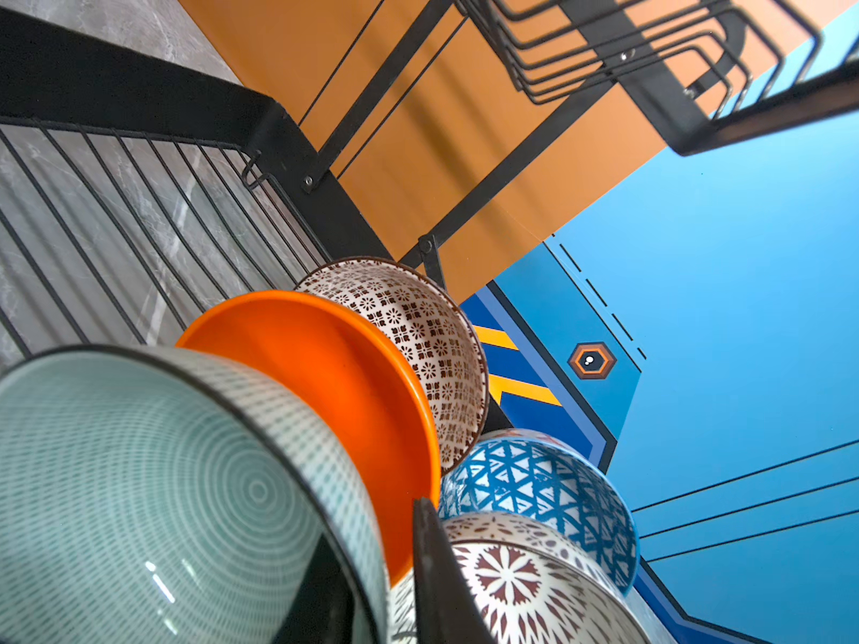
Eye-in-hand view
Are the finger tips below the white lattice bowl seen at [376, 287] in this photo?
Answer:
Yes.
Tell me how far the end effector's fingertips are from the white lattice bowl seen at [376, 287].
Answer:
107 millimetres from the fingertips.
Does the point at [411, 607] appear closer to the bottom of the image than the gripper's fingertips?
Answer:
Yes.
